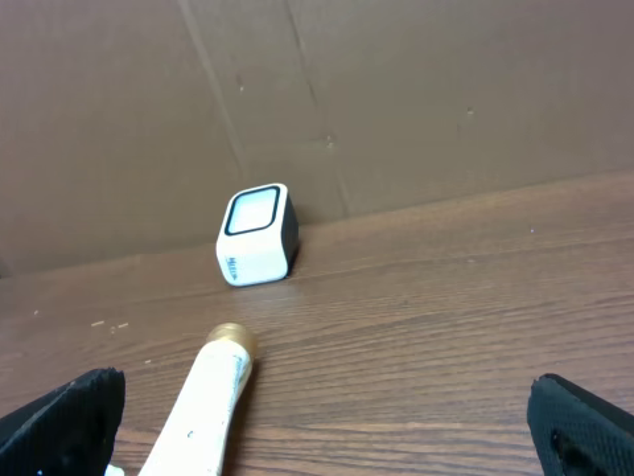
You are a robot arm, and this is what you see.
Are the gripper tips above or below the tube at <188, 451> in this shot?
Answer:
Above
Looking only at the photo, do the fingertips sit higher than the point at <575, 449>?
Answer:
Yes
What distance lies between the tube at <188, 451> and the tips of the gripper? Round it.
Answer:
About 24 centimeters
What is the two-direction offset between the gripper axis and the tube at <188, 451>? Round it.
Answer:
Left by 9 centimeters and down by 18 centimeters
